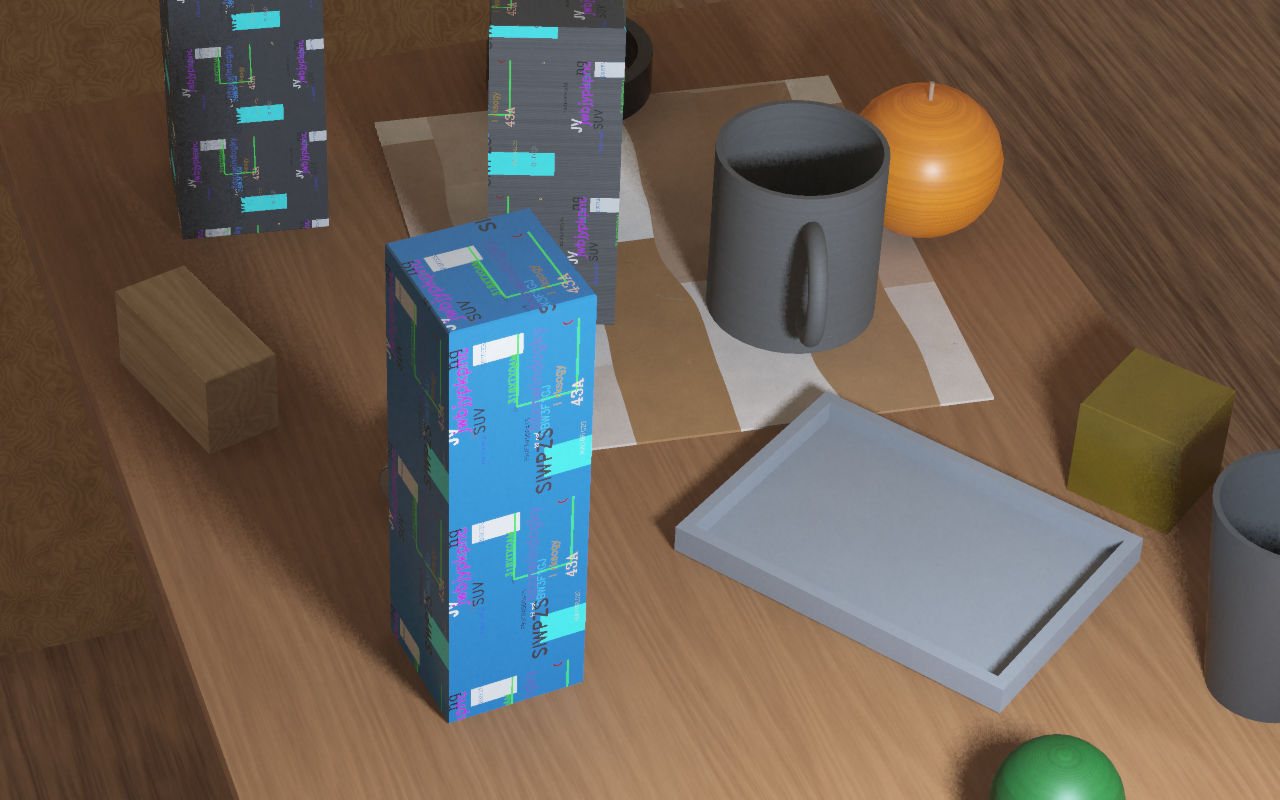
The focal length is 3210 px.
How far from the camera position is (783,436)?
1.54 m

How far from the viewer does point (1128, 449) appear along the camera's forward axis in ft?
4.93

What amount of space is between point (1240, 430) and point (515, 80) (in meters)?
1.29

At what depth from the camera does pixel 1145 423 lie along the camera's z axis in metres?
1.50

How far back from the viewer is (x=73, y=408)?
2295 millimetres

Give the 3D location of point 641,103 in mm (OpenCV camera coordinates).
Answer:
(1, -164, 1778)

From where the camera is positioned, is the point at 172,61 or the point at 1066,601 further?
the point at 172,61

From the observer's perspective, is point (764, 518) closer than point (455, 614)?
No

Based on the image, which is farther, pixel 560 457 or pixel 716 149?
pixel 716 149

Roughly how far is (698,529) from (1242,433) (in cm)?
128.5

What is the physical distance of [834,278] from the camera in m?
1.59

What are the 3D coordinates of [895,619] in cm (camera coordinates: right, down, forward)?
(11.6, 10.0, 145.9)

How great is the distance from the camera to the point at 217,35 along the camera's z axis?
159.7 centimetres

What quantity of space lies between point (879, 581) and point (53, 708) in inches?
41.68

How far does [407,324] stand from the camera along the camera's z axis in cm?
131.2

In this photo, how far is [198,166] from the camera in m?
1.64

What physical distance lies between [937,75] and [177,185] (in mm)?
1526

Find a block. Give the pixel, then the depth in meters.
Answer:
[197, 359], 1.522 meters

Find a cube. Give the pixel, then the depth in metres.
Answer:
[1150,440], 1.493 metres
